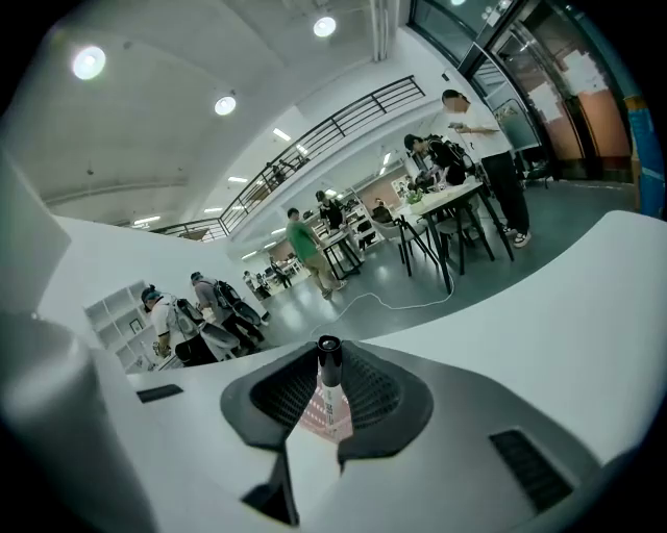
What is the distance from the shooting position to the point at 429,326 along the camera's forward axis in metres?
0.239

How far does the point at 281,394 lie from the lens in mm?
67

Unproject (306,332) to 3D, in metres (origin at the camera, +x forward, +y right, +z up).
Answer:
(1.977, -0.313, -0.912)

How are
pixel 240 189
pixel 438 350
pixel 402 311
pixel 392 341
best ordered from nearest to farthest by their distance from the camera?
1. pixel 438 350
2. pixel 392 341
3. pixel 402 311
4. pixel 240 189

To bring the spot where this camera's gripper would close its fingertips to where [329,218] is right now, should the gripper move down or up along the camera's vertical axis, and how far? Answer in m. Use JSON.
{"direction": "up", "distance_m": 0.970}

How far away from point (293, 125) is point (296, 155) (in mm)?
996

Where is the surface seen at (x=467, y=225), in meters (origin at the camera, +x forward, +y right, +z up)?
(1.114, 1.207, 0.340)

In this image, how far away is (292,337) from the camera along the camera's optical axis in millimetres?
2034

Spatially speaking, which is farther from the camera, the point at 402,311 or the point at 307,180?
the point at 307,180

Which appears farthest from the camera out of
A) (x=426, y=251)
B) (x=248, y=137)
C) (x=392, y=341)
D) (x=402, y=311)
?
(x=248, y=137)

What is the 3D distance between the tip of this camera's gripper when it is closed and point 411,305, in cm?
152.9

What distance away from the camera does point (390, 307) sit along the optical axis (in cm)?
153.1

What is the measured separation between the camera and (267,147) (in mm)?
4107

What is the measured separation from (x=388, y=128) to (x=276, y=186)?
3.407m

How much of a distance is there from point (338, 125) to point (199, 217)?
566.8 centimetres

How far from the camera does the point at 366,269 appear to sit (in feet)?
9.617

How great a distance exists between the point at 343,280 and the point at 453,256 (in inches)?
74.20

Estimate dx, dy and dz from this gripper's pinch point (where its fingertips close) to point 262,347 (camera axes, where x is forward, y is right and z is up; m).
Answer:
(2.086, -1.066, -1.257)

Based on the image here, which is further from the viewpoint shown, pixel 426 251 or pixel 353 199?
pixel 353 199

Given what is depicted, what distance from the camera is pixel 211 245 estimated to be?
3219mm

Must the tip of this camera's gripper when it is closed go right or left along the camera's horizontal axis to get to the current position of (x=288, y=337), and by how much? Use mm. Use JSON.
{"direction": "left", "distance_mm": 598}

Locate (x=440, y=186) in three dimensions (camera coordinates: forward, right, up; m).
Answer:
(1.429, 1.207, 0.848)

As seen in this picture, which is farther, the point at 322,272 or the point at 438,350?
the point at 322,272

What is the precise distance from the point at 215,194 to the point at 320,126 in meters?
4.225

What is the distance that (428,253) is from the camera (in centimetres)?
165.3

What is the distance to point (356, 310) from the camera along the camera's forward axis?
72.36 inches

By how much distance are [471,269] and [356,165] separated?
14.063 ft
